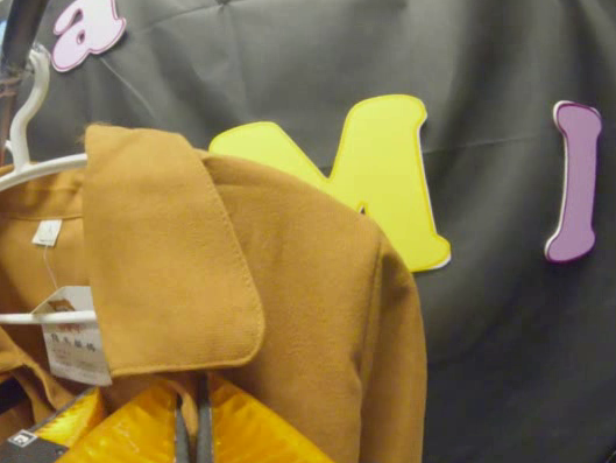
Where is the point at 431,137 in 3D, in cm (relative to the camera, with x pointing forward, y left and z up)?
(54.4, -20.0, 15.9)

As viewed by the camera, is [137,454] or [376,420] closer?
[137,454]

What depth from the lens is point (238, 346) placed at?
0.122 m

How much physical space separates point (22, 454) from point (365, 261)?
0.482 feet

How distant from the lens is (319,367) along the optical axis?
144 mm

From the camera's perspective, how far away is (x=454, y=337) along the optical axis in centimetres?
56.5

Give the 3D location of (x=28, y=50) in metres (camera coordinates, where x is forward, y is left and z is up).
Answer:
(0.132, 0.136, 0.112)

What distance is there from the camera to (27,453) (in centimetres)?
6.0

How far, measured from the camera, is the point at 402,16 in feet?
1.795

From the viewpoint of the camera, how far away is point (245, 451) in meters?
0.086

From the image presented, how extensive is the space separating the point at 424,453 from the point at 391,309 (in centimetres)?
65.7

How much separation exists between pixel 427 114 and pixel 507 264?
28.6cm

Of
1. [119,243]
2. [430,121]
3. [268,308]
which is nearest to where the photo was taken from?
[119,243]

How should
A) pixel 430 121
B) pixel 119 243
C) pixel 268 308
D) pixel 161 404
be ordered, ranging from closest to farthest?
pixel 161 404, pixel 119 243, pixel 268 308, pixel 430 121

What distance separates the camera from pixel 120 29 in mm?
615

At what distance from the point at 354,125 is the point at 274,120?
0.132 meters

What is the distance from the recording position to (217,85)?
1.970 ft

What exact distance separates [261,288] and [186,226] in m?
0.042

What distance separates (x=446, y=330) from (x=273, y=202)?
510 mm

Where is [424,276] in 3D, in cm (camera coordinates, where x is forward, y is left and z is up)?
(55.9, -18.5, -7.7)

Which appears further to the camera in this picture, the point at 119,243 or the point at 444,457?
the point at 444,457

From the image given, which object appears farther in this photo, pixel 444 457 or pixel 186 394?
pixel 444 457

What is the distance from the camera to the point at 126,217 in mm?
130
